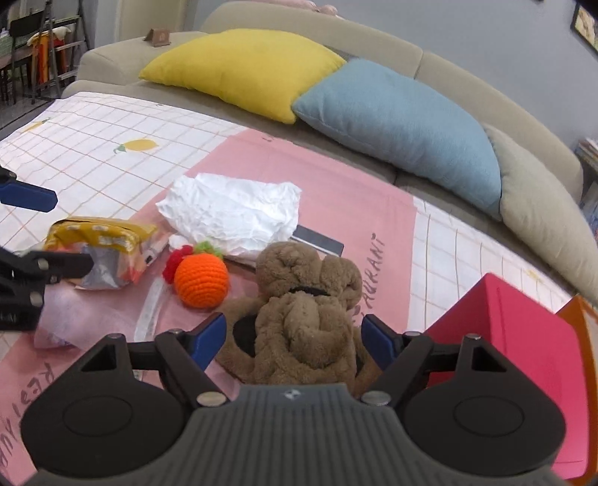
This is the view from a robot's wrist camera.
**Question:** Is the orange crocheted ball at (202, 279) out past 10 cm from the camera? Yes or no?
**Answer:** Yes.

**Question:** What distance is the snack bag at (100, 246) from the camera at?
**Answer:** 16.8 cm.

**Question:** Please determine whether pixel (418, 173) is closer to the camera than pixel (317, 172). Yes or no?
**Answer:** No.

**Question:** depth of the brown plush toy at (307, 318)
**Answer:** 16.1 cm.

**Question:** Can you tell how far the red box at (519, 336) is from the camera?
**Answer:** 10.5 cm.

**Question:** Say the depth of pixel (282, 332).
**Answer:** 16.3 cm.

